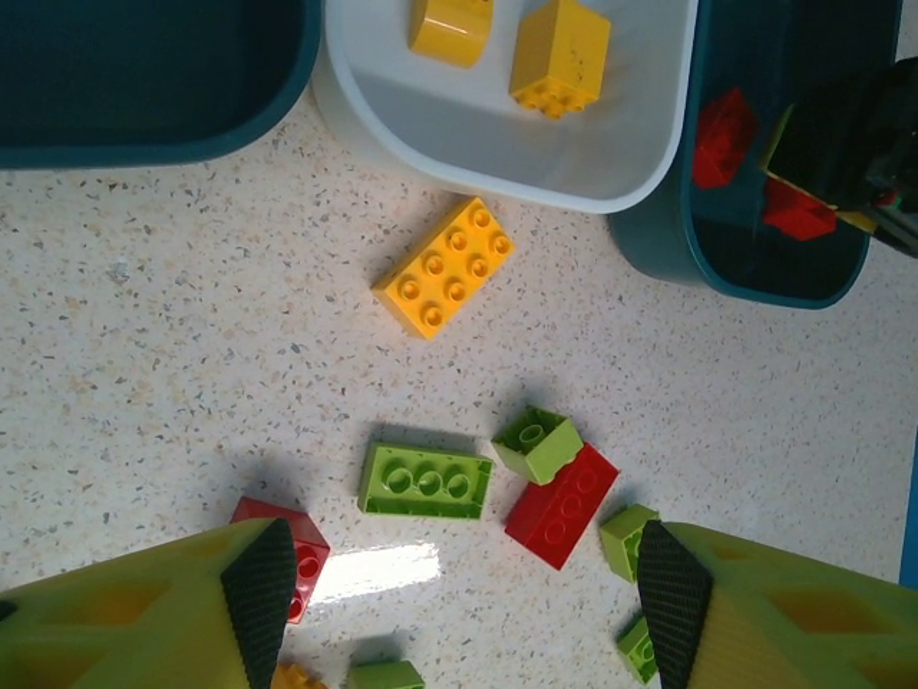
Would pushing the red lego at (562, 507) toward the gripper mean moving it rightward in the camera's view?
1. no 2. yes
1
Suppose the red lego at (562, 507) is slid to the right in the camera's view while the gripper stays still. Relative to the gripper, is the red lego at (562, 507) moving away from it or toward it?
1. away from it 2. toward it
1
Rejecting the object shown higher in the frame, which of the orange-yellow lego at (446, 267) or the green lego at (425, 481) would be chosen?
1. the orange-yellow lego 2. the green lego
2
